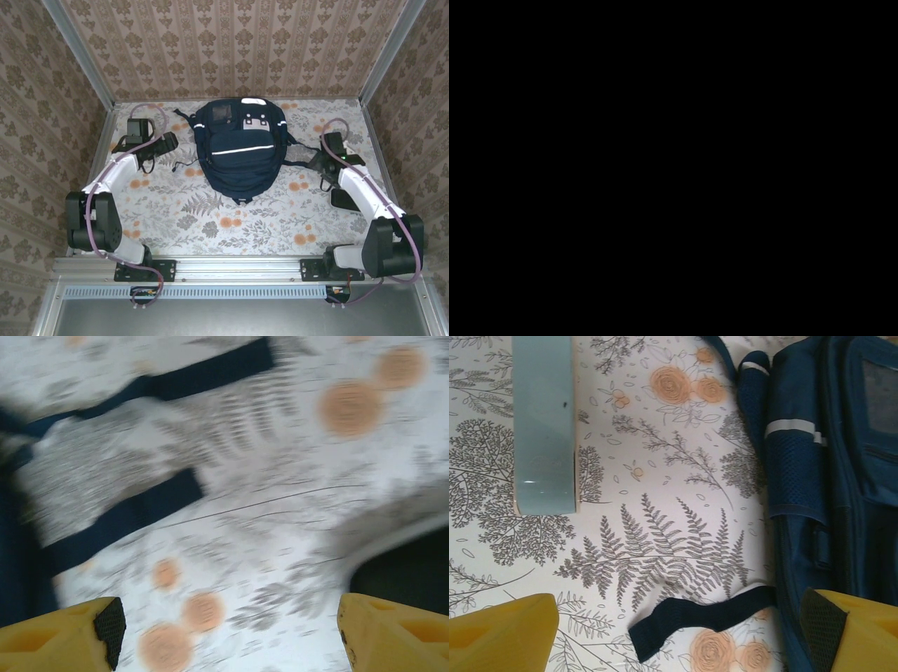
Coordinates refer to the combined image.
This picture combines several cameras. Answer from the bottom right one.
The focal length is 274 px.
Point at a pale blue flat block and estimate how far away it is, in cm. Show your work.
Position in the image: (544, 420)
Edges: (514, 426), (573, 425)
Span in the image = √((573 - 514)² + (426 - 425)²) = 59 px
Physical span ≈ 3.3 cm
Depth = focal length · physical span / span in the image = 274 · 3.3 / 59 = 15.3 cm
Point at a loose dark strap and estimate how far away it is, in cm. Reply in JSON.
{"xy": [701, 616], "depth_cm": 20.5}
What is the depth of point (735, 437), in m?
0.268
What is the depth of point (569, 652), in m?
0.187
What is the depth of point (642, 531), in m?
0.220
